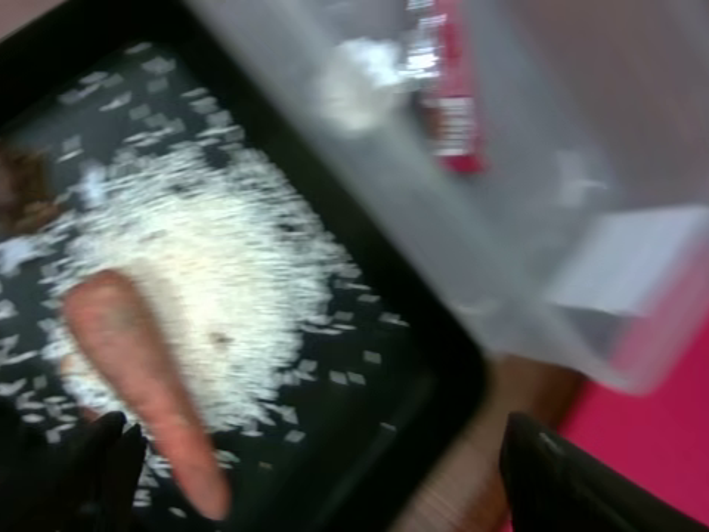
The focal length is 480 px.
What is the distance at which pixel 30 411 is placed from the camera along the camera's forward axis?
20.1 centimetres

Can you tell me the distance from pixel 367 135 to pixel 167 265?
114 mm

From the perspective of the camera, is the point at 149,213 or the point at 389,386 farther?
the point at 389,386

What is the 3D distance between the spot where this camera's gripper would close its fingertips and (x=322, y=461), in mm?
175

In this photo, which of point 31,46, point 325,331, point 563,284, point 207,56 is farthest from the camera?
point 563,284

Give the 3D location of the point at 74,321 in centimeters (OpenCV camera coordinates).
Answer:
(-11.4, 2.3, 18.6)

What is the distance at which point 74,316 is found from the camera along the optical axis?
0.610ft

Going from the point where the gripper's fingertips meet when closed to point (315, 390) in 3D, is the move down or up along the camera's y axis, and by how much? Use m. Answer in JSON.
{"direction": "down", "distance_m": 0.033}

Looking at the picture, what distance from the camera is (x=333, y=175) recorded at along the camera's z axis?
0.776ft

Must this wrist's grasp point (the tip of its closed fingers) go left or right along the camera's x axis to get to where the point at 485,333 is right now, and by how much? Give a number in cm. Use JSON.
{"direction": "right", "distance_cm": 7.5}

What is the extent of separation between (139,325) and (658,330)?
8.84 inches

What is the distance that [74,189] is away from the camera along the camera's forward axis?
216 mm

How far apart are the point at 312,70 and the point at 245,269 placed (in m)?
0.10

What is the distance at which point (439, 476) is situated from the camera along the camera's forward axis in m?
0.29

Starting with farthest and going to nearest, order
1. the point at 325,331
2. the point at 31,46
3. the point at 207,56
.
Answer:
the point at 325,331, the point at 207,56, the point at 31,46

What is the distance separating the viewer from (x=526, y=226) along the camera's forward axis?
322mm

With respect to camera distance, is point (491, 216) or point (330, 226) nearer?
point (330, 226)

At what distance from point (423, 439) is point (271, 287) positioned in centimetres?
11.6

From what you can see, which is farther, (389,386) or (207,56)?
(389,386)

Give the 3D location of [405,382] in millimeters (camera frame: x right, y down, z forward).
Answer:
(29, 67, 280)

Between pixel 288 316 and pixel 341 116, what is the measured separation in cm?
10.7

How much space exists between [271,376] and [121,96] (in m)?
0.16

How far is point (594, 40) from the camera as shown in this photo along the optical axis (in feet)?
0.95

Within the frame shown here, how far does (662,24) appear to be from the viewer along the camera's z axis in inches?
10.35

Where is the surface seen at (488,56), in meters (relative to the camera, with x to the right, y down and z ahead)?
(0.086, -0.136, 0.317)

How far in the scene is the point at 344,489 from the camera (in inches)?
10.17

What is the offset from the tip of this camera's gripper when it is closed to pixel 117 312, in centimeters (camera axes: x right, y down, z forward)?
(-8.8, -1.5, 9.2)
